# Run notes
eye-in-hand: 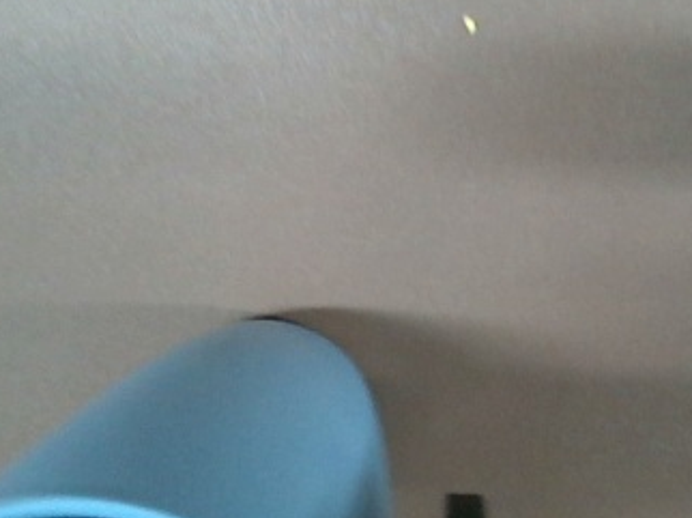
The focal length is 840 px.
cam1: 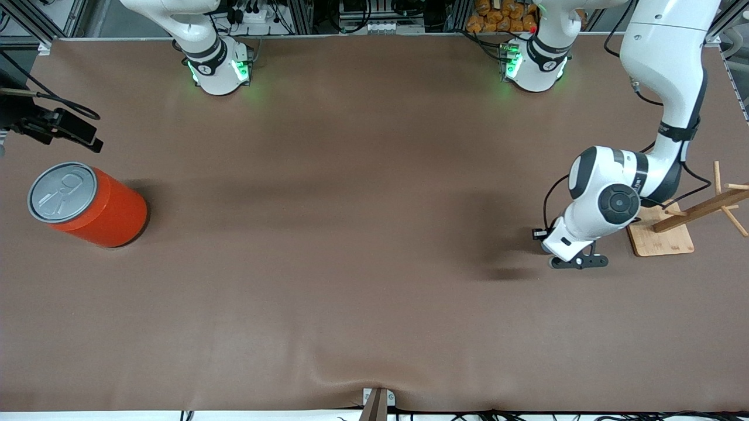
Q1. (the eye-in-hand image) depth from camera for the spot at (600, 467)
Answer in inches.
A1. approximately 8.4 in

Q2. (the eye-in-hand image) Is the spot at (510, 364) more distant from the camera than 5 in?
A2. yes

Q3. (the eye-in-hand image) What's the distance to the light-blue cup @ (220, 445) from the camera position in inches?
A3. approximately 5.4 in

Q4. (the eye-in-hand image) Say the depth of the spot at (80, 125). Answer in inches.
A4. approximately 8.6 in

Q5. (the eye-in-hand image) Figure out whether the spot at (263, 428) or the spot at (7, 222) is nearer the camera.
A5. the spot at (263, 428)

